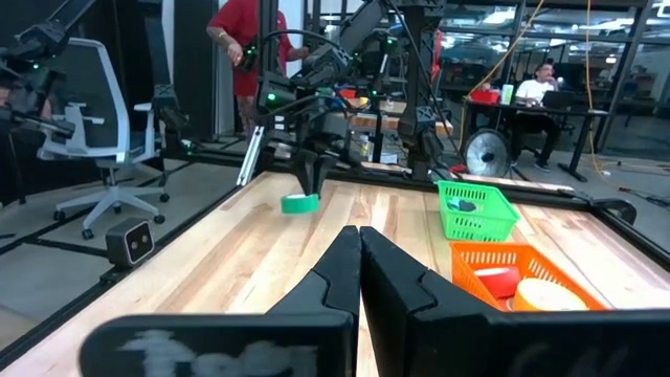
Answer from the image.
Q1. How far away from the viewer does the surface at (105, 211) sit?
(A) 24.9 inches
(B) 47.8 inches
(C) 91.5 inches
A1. C

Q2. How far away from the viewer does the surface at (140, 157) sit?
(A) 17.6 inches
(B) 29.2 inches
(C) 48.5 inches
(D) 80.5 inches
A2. D

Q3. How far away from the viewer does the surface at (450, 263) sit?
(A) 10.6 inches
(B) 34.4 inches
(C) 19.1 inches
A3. C

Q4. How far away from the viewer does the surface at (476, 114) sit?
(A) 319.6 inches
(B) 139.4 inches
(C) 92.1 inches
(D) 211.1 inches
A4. B

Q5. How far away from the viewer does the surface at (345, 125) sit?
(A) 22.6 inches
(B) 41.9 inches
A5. A

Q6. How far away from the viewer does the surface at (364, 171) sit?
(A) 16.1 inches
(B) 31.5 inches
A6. B

